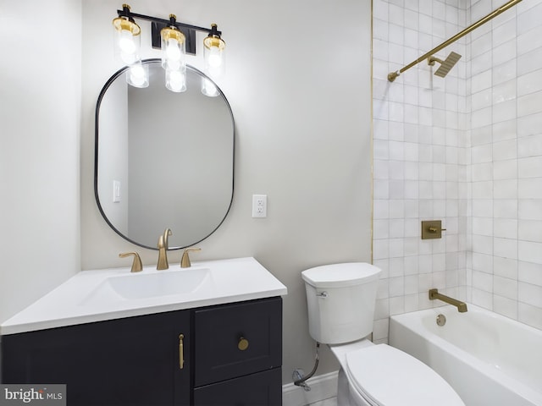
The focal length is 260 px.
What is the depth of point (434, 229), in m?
1.741
